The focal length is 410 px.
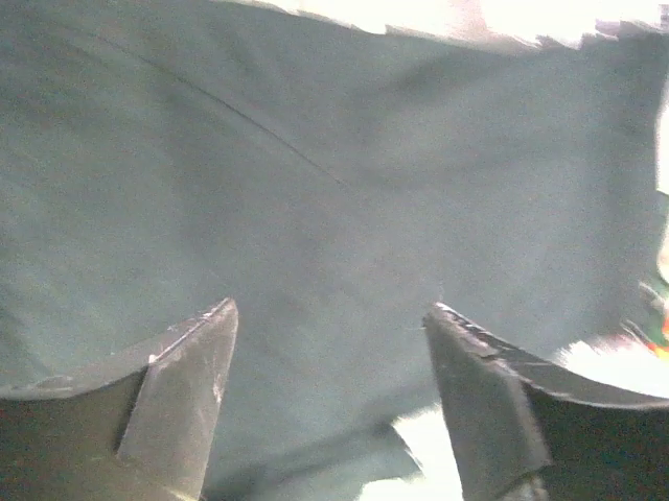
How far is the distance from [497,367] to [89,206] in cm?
24.6

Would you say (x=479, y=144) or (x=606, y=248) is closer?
(x=479, y=144)

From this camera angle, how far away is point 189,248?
27.3cm

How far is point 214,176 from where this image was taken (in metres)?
0.27

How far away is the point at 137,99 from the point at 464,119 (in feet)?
0.80

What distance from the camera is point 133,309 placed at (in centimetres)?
26.7

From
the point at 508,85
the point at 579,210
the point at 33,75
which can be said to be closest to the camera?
the point at 33,75

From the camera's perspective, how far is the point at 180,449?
100 mm

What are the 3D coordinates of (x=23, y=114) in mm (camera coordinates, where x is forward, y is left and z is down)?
(219, 170, -76)

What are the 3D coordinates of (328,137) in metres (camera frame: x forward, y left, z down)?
(0.291, 0.005, -0.084)

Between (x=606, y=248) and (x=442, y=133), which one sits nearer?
(x=442, y=133)

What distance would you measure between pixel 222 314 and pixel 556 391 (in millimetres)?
97

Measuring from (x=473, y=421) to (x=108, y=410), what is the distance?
8.0cm

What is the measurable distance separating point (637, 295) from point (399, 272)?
1.191 feet

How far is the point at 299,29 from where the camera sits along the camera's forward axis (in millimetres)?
265

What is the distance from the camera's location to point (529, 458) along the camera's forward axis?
0.235 ft

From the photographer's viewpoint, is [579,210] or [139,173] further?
[579,210]

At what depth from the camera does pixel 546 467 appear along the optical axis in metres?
0.07

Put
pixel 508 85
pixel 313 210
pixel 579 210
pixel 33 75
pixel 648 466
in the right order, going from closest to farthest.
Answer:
pixel 648 466 < pixel 33 75 < pixel 313 210 < pixel 508 85 < pixel 579 210

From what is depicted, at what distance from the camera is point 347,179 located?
306 millimetres

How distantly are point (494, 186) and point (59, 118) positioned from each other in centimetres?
33.0

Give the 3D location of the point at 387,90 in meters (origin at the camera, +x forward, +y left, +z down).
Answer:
(0.300, -0.038, -0.122)

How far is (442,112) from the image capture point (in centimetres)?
32.5
